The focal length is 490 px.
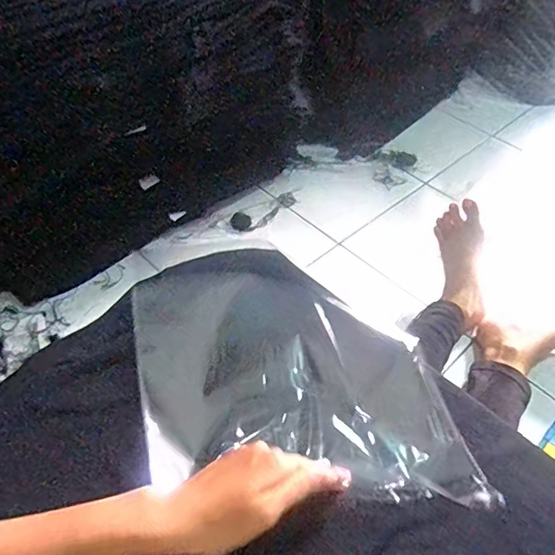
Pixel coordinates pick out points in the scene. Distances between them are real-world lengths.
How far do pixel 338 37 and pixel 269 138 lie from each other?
287mm

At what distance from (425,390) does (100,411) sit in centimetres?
29.9

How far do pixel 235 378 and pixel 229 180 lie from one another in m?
0.544

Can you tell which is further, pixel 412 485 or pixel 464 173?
pixel 464 173

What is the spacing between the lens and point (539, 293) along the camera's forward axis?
36.47 inches

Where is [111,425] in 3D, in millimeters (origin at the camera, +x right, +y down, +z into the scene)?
(-145, 129, 430)

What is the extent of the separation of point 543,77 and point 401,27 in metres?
0.510

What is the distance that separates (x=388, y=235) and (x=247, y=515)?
762mm

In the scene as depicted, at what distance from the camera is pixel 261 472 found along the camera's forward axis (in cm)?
35.0

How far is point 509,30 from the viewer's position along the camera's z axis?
1.290m

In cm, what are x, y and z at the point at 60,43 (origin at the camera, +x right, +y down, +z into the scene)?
(-27.4, -29.5, 62.4)

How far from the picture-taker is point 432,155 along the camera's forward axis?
119.4 centimetres

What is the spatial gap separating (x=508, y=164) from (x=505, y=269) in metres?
0.361

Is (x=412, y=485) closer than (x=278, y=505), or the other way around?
(x=278, y=505)

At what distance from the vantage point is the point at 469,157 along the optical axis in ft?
3.931

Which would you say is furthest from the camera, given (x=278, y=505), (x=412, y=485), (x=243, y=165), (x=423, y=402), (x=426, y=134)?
(x=426, y=134)

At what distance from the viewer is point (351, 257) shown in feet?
3.162

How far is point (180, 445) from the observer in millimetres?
433

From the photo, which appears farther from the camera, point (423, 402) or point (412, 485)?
point (423, 402)

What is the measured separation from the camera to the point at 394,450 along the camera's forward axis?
0.435 meters

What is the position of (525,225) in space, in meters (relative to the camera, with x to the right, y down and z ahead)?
(0.522, -0.109, 1.039)

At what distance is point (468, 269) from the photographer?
2.633 feet

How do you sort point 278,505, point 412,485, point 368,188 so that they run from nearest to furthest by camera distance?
point 278,505 → point 412,485 → point 368,188
